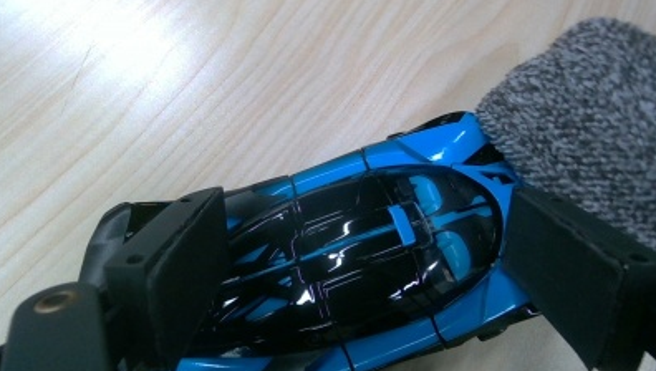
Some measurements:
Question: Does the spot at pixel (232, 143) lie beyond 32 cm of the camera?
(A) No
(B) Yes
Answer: A

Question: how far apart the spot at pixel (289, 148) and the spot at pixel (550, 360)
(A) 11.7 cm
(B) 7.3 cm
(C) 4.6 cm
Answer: A

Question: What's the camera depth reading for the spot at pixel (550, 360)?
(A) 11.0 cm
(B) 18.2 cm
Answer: A

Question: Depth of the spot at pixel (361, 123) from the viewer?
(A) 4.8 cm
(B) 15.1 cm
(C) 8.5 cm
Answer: B

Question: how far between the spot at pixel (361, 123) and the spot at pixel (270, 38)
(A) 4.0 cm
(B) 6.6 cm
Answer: B

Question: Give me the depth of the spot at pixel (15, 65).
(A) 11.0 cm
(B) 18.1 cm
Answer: B

